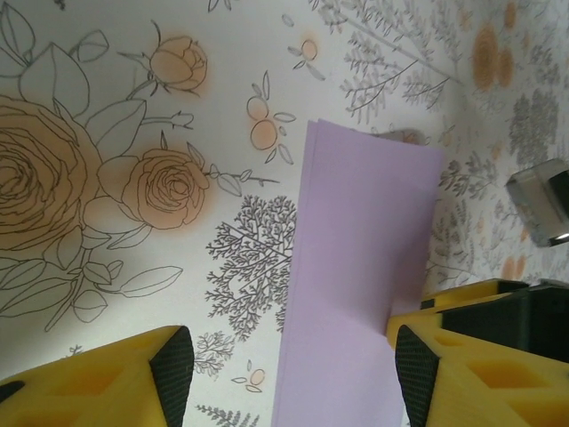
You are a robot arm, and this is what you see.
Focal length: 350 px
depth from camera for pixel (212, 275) Close to 128 millimeters.
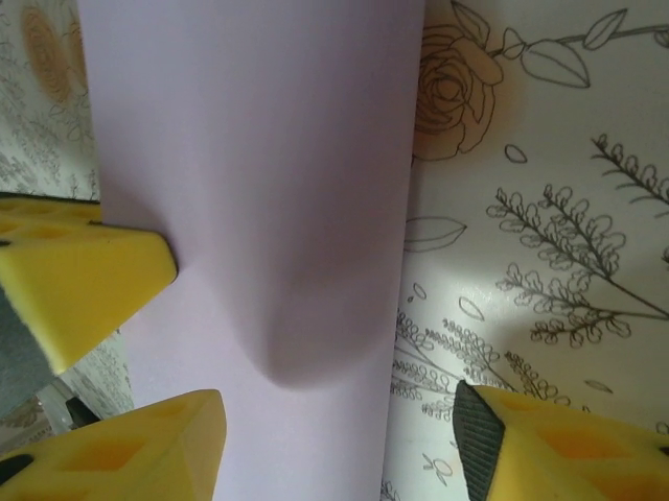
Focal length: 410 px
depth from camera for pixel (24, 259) Close to 93 millimeters.
